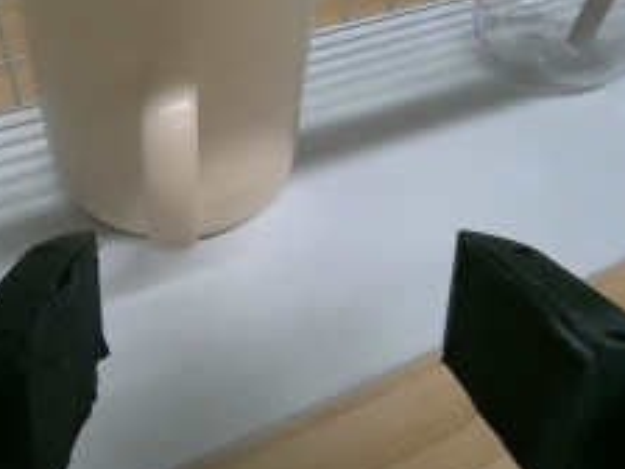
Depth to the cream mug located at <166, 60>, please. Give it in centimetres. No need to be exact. 13 centimetres.
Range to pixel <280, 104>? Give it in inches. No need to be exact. 7 inches.
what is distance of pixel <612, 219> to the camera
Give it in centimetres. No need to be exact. 23 centimetres.
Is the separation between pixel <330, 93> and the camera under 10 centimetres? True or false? False.
